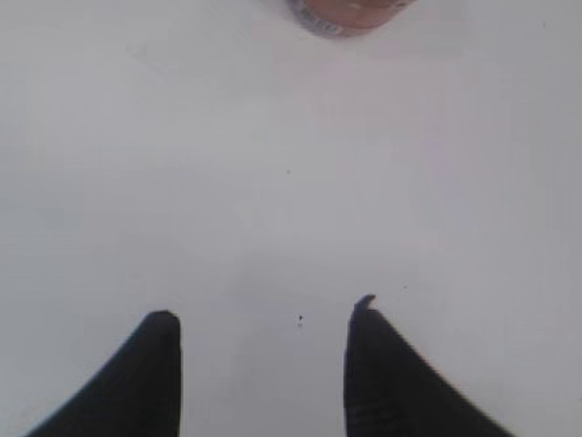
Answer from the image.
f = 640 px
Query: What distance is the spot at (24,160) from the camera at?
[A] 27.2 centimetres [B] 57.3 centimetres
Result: [A]
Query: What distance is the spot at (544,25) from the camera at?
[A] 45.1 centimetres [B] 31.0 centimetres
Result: [B]
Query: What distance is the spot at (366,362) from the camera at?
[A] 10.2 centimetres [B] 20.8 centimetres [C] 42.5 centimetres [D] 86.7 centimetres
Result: [A]
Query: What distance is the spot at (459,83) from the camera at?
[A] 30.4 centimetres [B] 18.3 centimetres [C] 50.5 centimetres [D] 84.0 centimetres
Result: [A]
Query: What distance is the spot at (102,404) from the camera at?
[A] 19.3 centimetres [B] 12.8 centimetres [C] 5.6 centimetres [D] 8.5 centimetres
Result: [D]
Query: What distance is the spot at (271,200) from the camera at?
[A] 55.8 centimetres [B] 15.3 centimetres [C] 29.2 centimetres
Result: [C]
